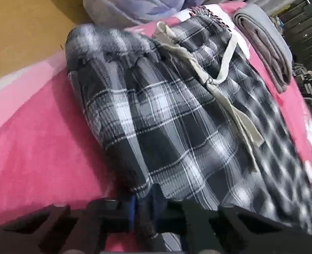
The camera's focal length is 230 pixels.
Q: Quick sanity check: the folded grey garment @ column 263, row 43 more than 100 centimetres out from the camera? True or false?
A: false
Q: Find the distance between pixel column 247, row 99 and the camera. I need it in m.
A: 0.34 metres
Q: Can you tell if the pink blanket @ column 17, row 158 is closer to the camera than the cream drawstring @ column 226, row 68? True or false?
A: true
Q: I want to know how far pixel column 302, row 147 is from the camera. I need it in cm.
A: 59 centimetres
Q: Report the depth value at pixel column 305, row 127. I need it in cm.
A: 72 centimetres
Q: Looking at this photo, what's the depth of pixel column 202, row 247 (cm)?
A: 6 centimetres
